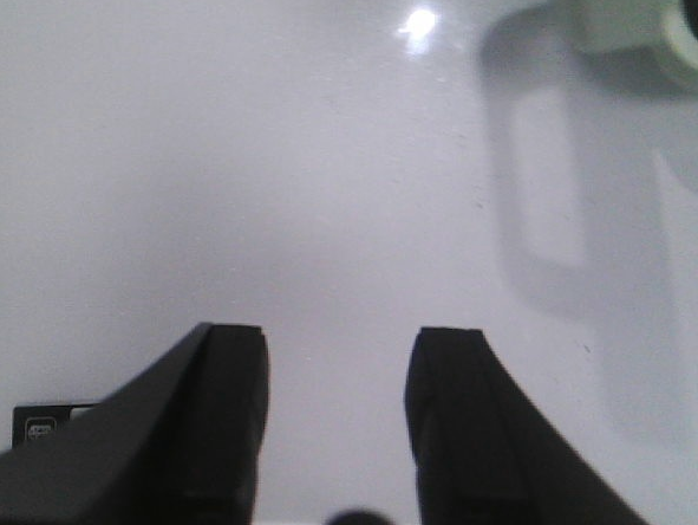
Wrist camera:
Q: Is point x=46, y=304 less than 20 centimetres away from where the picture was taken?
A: nope
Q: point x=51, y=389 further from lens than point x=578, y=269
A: yep
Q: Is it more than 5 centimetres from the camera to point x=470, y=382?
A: yep
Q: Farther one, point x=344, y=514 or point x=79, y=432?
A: point x=344, y=514
